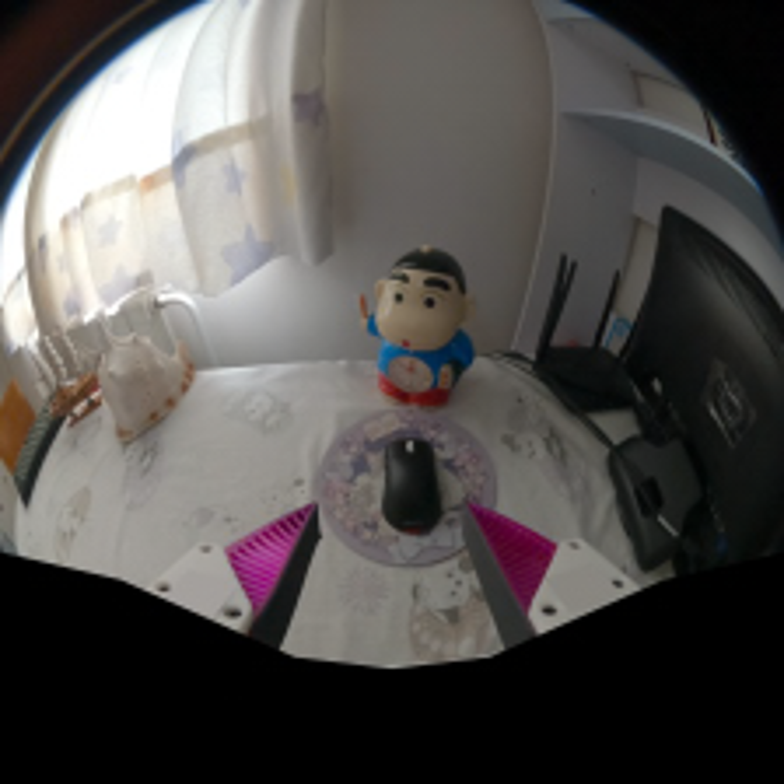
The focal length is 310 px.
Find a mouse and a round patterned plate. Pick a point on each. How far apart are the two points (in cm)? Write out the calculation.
Mouse: pixel (411, 495), depth ~ 32.4 cm
Round patterned plate: pixel (348, 488), depth ~ 36.4 cm
Gap across the image ~ 7.6 cm
Depth gap = 36.4 - 32.4 = 4.0 cm
Distance = sqrt(gap across the image**2 + depth gap**2) = sqrt(7.6**2 + 4.0**2) = 8.6 cm
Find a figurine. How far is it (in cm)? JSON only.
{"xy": [421, 302], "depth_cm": 33.5}
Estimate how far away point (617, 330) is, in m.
0.603
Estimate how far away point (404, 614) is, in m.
0.257
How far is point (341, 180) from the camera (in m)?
0.507
